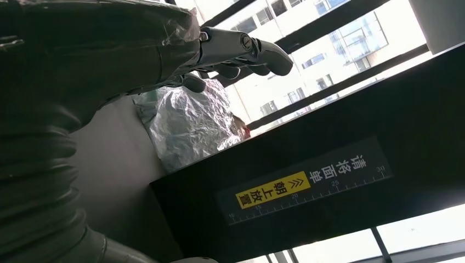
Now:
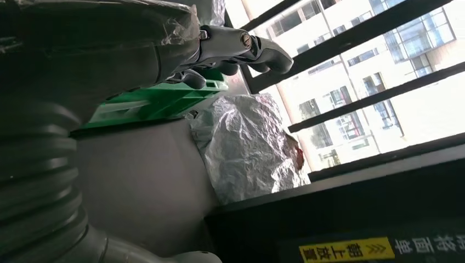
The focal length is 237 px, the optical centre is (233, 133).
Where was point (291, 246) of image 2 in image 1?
[228, 195]
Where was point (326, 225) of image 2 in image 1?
[256, 170]
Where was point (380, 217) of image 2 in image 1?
[297, 155]
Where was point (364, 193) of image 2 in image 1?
[283, 136]
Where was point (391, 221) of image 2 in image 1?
[305, 156]
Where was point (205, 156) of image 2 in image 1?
[150, 129]
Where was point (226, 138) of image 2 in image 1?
[172, 115]
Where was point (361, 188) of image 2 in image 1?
[280, 132]
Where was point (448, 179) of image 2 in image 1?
[341, 114]
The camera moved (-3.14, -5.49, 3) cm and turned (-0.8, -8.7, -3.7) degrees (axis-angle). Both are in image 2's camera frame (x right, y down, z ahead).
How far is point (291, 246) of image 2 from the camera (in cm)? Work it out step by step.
Match in image 1: (228, 195)
Lens distortion: small
With the camera's turn undone = (228, 195) rotated by (0.8, 8.7, 3.7) degrees = (260, 193)
Shift in y = 193 - 246 = -53 px
Pixels from centre = 193 - 133 = 60 px
Depth = (focal length * move down - pixels from centre * move ahead) / shift = (237 * (-5.49) - 60 * 3) / (-53) = (-1301.13 - 180) / (-53) = -1481.13 / (-53) = 27.9 cm
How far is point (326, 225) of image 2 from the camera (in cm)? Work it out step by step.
Match in image 1: (256, 170)
Lens distortion: small
With the camera's turn undone = (256, 170) rotated by (0.8, 8.7, 3.7) degrees = (291, 170)
Shift in y = 170 - 225 = -55 px
Pixels from centre = 170 - 133 = 37 px
Depth = (focal length * move down - pixels from centre * move ahead) / shift = (237 * (-5.49) - 37 * 3) / (-55) = (-1301.13 - 111) / (-55) = -1412.13 / (-55) = 25.7 cm
